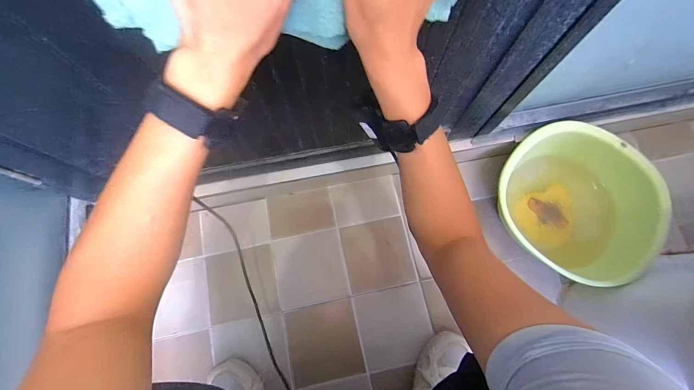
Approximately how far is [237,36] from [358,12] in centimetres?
9.2

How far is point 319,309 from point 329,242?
259mm

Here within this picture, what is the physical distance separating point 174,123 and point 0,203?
0.453 metres

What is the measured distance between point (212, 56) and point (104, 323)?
20.6cm

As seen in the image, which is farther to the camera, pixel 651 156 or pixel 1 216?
pixel 651 156

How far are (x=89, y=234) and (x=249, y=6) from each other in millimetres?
204

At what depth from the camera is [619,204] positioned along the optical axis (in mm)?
557

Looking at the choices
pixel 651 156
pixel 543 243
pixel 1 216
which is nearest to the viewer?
pixel 1 216

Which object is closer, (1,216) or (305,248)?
(1,216)

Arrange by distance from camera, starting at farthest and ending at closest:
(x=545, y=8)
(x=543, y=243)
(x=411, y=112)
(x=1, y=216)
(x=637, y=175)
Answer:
(x=543, y=243) → (x=637, y=175) → (x=1, y=216) → (x=545, y=8) → (x=411, y=112)

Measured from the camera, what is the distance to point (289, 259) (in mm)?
652

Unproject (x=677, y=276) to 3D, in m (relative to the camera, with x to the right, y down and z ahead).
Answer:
(0.609, 0.151, 0.552)

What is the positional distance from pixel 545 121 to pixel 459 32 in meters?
0.369

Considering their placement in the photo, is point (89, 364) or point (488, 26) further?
point (488, 26)

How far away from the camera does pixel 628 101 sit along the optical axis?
612 mm

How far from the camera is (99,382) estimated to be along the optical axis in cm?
19.3

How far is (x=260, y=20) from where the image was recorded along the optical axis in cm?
20.9

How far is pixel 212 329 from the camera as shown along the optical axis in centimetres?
61.7

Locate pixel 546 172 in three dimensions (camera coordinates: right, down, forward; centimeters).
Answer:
(42.7, -4.7, 63.9)

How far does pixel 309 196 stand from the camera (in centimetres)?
68.3

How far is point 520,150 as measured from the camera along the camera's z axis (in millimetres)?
582

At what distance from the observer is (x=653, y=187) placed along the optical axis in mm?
531

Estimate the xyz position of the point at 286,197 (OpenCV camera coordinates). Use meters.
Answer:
(-0.137, 0.006, 0.674)
